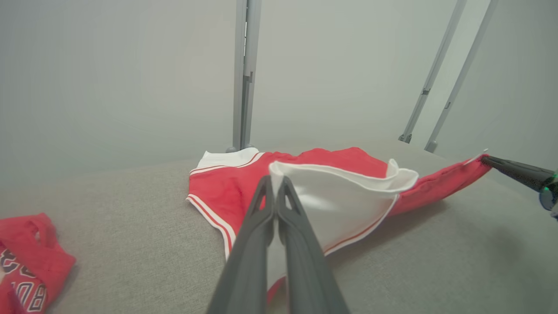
Q: Could you estimate how far the spot at pixel [511, 235] is from the camera, in mm? No need to be exact.
A: 351 mm
Q: So how far is the spot at pixel [165, 281] from the spot at pixel [511, 235], in mm? No need to be exact.
A: 532 mm
Q: what is distance of the spot at pixel [347, 30] to the camera
(Unit: mm) No need to be exact.
A: 758 mm
Q: how far away is the spot at pixel [109, 165] from the camera in this shot
(Unit: mm) No need to be exact.
A: 606 mm
Q: camera to the spot at pixel [165, 281] distance pls
(Unit: mm) No need to be exact.
A: 199 mm
Q: Has the spot at pixel [415, 121] got more than 800 mm of space between it and the camera? Return a boolean.
A: true
Q: I'm trying to figure out if the spot at pixel [392, 255] or the spot at pixel [503, 197] is closer to the camera. Which?
A: the spot at pixel [392, 255]
Q: distance from the spot at pixel [503, 197] to the spot at pixel [415, 121], in mm? No need to be exact.
A: 865 mm
